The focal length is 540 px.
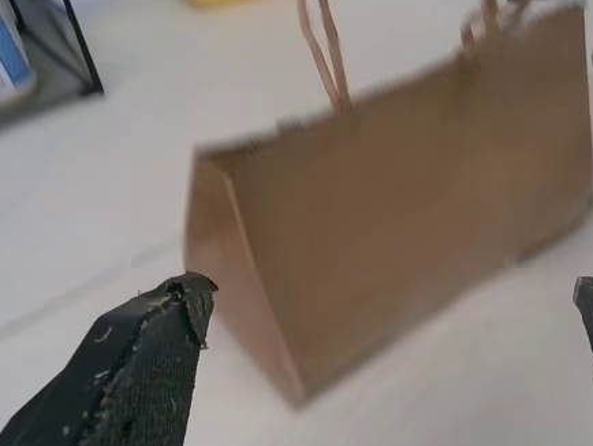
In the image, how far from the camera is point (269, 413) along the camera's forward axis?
24.7 cm

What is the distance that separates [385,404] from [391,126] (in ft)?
0.415

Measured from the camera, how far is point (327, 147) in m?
0.202

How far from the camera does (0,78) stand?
0.453m

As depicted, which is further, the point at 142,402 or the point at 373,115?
the point at 373,115

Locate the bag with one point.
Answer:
(405, 178)

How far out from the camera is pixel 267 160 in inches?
7.59

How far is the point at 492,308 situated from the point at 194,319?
0.716ft

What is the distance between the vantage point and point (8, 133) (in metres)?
0.451

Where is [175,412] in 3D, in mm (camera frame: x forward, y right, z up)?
(85, -19, -30)

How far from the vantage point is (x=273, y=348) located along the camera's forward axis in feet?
0.767

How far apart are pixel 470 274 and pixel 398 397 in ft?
0.244

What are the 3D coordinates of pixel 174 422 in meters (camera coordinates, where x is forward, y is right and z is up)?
(0.084, -0.019, -0.031)

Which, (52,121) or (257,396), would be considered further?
(52,121)

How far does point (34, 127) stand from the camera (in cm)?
45.4

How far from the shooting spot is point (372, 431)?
0.235 metres

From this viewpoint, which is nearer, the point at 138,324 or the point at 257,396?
the point at 138,324

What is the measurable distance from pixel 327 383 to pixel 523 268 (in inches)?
5.17
